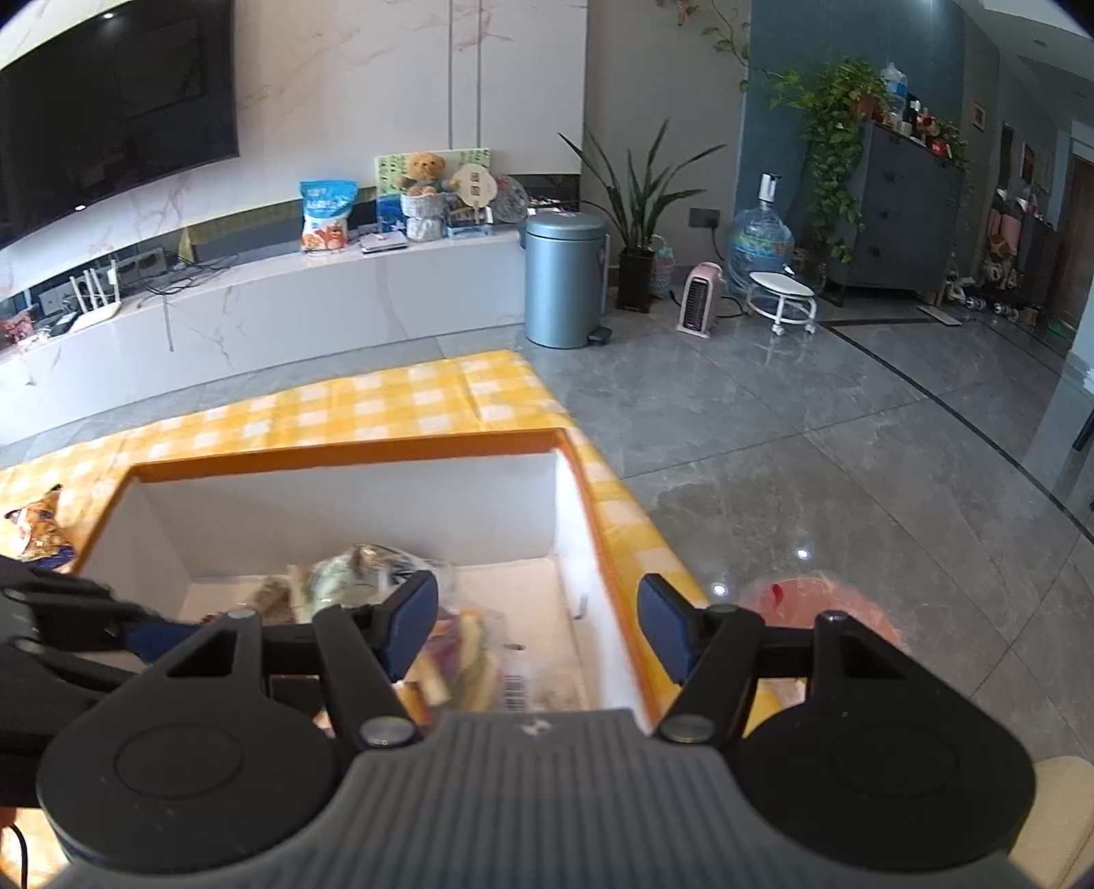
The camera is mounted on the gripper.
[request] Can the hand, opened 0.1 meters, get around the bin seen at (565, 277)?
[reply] No.
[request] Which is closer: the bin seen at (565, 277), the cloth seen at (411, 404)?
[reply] The cloth.
